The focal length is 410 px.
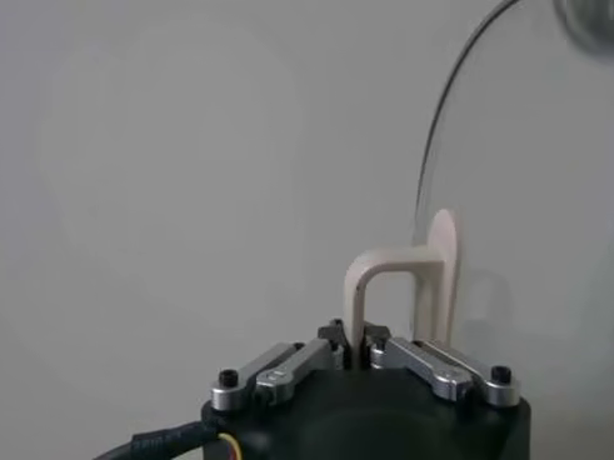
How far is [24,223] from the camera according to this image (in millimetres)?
628

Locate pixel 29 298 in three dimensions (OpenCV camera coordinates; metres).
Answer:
(-0.433, 0.106, 0.660)

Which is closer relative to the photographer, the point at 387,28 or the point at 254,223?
the point at 387,28

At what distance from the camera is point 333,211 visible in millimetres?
582

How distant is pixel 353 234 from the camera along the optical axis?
0.586 m

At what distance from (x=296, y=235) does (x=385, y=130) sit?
7.55 inches

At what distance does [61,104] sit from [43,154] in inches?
3.05

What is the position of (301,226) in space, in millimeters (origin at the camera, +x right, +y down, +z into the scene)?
(-6, -4, 593)

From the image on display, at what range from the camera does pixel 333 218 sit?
0.584m

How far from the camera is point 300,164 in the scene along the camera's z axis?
0.571m

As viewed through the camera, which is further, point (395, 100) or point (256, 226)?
point (256, 226)

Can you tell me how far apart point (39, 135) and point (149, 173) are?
0.522 ft

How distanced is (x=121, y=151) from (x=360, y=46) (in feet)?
1.156

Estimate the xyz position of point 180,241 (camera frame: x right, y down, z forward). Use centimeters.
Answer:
(-18.5, 1.8, 61.5)

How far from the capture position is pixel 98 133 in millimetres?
576

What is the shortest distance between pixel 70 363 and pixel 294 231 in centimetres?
43.8

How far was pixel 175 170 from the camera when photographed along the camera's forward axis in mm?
583

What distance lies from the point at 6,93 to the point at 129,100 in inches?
6.87

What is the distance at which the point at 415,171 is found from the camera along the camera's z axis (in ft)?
1.813

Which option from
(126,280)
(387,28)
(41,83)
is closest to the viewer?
(387,28)

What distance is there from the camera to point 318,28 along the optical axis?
0.523 meters

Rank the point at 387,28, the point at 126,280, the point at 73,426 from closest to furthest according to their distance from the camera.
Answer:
the point at 387,28 < the point at 126,280 < the point at 73,426
